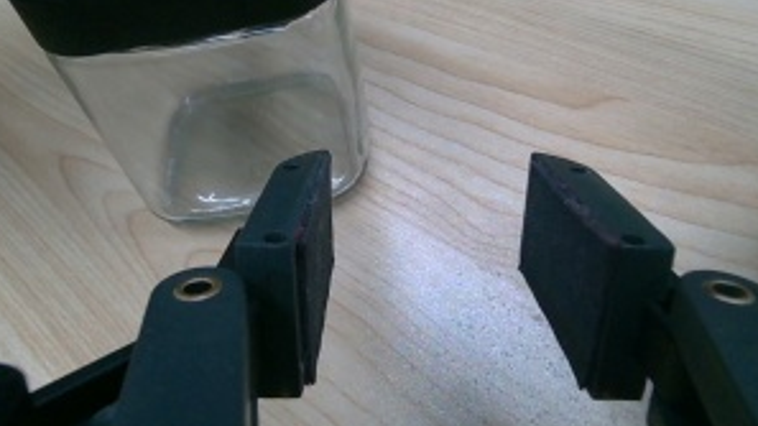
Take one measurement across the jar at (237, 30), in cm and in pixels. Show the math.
Real span ~ 6.7 cm
Edges: (51, 58), (346, 14)
Span in the image = sqrt((346 - 51)**2 + (58 - 14)**2) = 298 px
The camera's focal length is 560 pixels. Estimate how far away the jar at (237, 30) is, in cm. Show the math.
Distance = focal length * real span / span in the image = 560 * 6.7 / 298 = 12.6 cm
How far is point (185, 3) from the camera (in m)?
0.11
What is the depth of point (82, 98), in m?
0.13
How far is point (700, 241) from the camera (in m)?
0.15
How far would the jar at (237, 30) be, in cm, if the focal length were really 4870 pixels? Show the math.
Distance = focal length * real span / span in the image = 4870 * 6.7 / 298 = 109.5 cm
